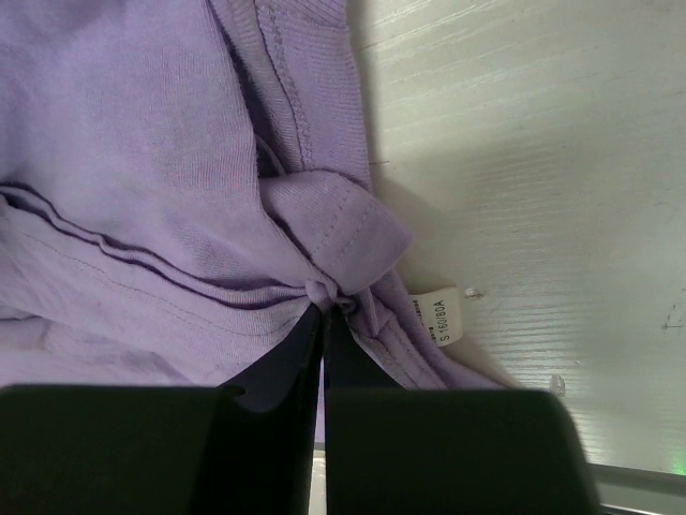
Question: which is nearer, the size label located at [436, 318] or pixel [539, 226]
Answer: pixel [539, 226]

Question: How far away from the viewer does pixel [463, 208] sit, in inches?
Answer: 4.1

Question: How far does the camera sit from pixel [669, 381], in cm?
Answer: 12.4

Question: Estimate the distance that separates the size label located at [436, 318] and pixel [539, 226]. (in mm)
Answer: 45

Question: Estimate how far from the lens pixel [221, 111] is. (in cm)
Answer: 9.9

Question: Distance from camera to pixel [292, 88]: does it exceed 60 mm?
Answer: yes

